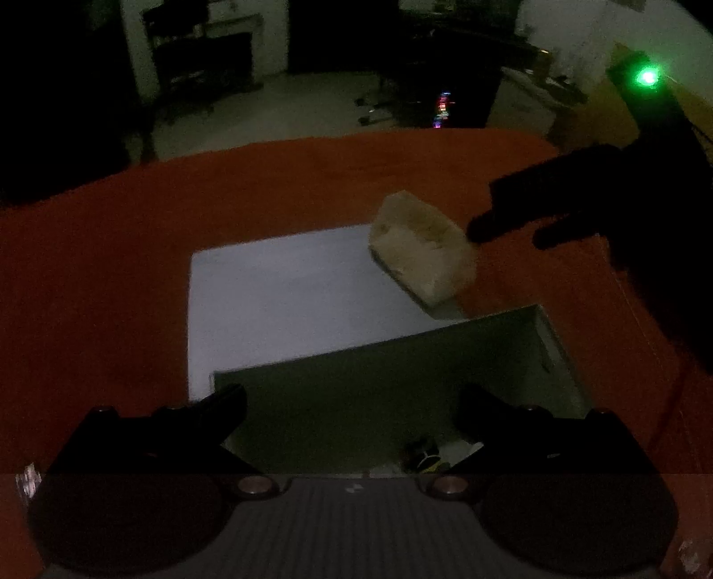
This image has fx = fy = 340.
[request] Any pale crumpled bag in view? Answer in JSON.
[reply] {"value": true}
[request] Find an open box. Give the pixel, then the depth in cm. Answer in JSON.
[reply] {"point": [553, 343], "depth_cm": 31.9}
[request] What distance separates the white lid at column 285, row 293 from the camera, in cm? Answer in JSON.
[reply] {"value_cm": 44.0}
